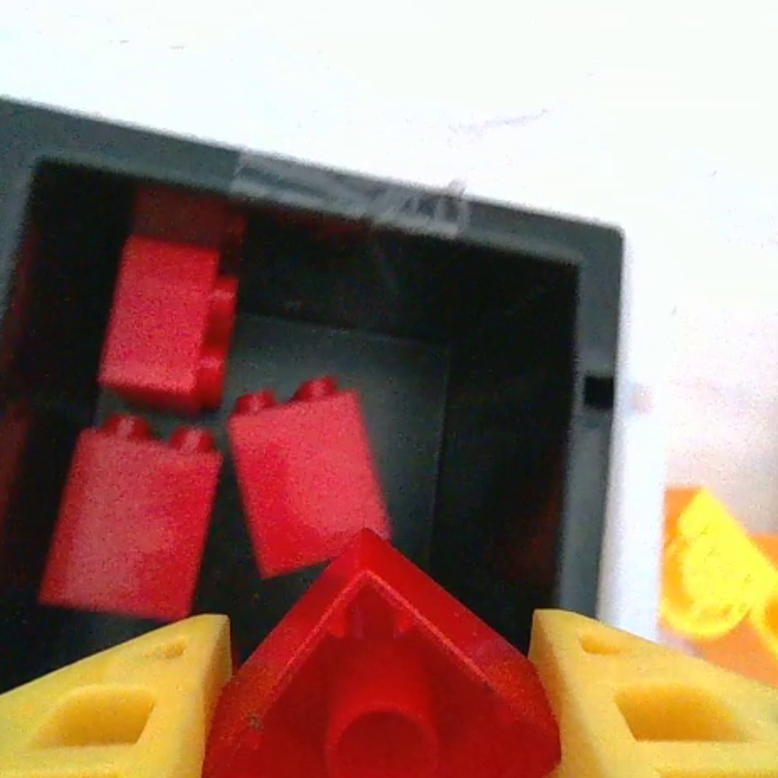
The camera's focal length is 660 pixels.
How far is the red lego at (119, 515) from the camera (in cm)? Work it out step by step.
Actual size: about 3.2 cm
Edges: (62, 504), (206, 533)
Size in the image = sqrt((206 - 62)^2 + (533 - 504)^2) = 147 px
Distance = focal length * actual size / size in the image = 660 * 3.2 / 147 = 14.4 cm
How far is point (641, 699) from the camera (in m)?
0.069
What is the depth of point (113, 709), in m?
0.069
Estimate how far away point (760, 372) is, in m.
0.227
